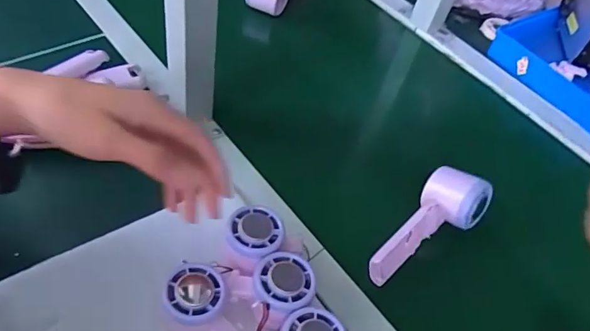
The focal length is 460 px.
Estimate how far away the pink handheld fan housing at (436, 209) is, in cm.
48.7
